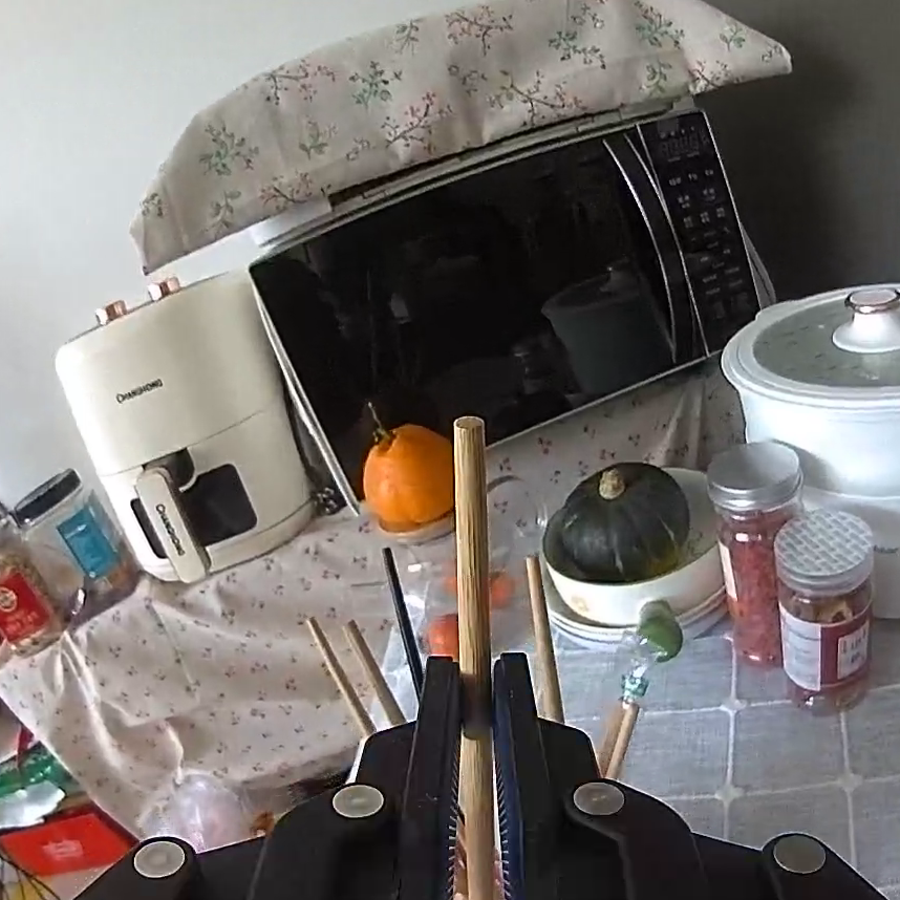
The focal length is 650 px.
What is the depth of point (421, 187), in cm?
49.0
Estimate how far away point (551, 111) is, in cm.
46.4
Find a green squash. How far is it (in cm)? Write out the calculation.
Pixel: (623, 526)
Edges: (550, 523), (689, 523)
Size in pixels = 689 - 550 = 139 px
Physical size: about 10.5 cm
Distance = focal length * physical size / size in pixels = 650 * 10.5 / 139 = 49.1 cm
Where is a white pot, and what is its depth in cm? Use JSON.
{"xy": [897, 393], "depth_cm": 29.6}
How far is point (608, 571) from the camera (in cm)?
45.0
